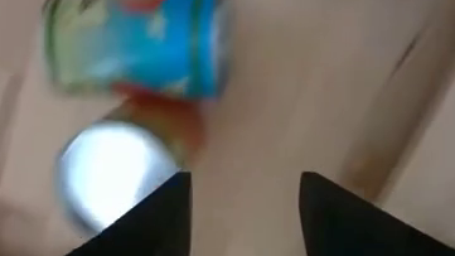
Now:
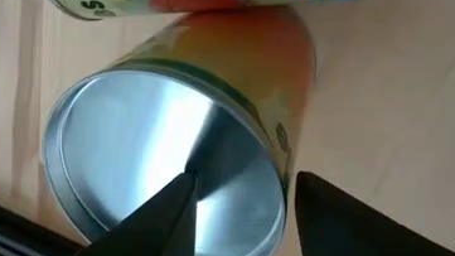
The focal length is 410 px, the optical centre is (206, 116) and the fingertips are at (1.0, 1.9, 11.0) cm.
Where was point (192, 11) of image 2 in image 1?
[132, 96]
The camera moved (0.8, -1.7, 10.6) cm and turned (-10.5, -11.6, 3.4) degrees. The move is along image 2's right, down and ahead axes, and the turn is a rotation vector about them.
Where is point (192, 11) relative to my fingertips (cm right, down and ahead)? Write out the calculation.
In image 1: (132, 96)
Lens distortion: small
Without the rotation = (132, 96) rotated by (10.5, 11.6, -3.4) degrees = (212, 22)
Disparity in x = 212 − 192 = 20 px
Pixels from centre = 212 − 206 = 6 px
Depth = (focal length × move right − pixels from centre × move ahead) / disparity = (410 × 0.8 − 6 × 10.6) / 20 = (328 − 63.6) / 20 = 264.4 / 20 = 13.2 cm
Right of the camera = (x − centre x) × depth / focal length = (192 − 206) × 13.2 / 410 = -0.5 cm
Down from the camera = (y − centre y) × depth / focal length = (11 − 116) × 13.2 / 410 = -3.4 cm
From the fingertips = (right, down, depth) − fingertips = (-0.5, -3.4, 13.2) − (1.0, 1.9, 11.0) = (-1.5, -5.3, 2.2) cm
Between the fingers? no
